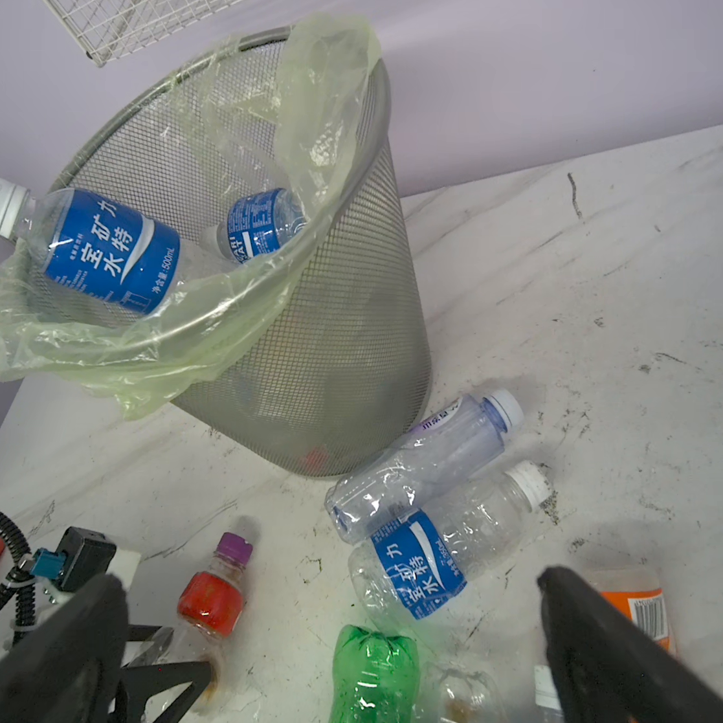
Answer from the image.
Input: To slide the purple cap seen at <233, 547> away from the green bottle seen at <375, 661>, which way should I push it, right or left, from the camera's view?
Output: left
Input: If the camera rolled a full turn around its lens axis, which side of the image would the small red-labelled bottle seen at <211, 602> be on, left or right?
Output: left
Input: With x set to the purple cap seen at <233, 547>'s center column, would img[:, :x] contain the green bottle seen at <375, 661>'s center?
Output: no
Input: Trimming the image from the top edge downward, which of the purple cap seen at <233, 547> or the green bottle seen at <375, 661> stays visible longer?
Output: the green bottle
